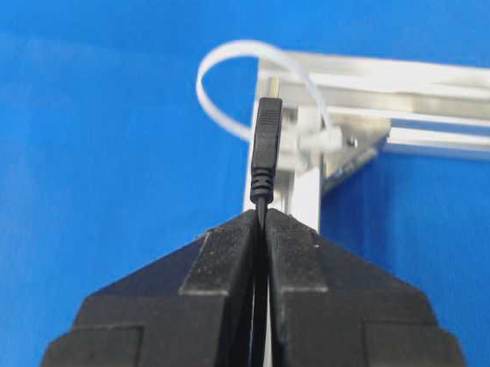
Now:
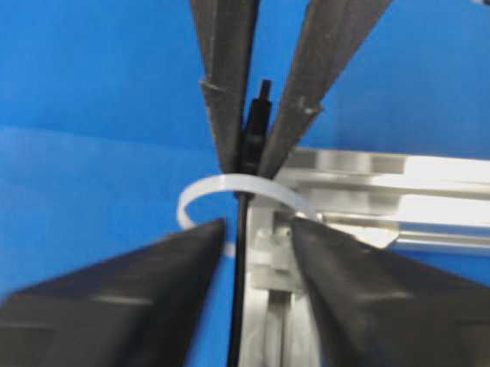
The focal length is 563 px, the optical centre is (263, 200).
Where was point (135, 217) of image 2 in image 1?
[152, 119]
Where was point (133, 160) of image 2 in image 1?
[151, 71]
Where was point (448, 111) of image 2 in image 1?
[438, 37]
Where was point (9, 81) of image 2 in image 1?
[36, 1]
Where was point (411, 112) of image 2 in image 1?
[405, 37]
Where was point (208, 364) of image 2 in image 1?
hidden
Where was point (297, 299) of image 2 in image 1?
[299, 177]
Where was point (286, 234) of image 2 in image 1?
[291, 123]
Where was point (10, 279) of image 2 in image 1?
[40, 168]
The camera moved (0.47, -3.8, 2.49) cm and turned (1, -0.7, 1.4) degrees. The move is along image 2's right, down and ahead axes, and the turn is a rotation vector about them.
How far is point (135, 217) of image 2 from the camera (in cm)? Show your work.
Same point in image 1: (152, 119)
Lens distortion: small
Corrected for the turn = (152, 119) rotated by (-1, 0.7, -1.4) degrees = (158, 132)
Parallax in y = 132 − 217 = -85 px
Pixels from centre = 132 − 200 = -68 px
Depth = (focal length × move down − pixels from centre × move ahead) / parallax = (563 × (-3.8) − (-68) × 2.49) / (-85) = (-2139.4 − (-169.32)) / (-85) = -1970.08 / (-85) = 23.2 cm
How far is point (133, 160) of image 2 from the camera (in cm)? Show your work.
Same point in image 1: (151, 71)
Lens distortion: small
Corrected for the turn = (151, 71) rotated by (-1, 0.7, -1.4) degrees = (156, 84)
Parallax in y = 84 − 160 = -76 px
Pixels from centre = 84 − 200 = -116 px
Depth = (focal length × move down − pixels from centre × move ahead) / parallax = (563 × (-3.8) − (-116) × 2.49) / (-76) = (-2139.4 − (-288.84)) / (-76) = -1850.56 / (-76) = 24.3 cm
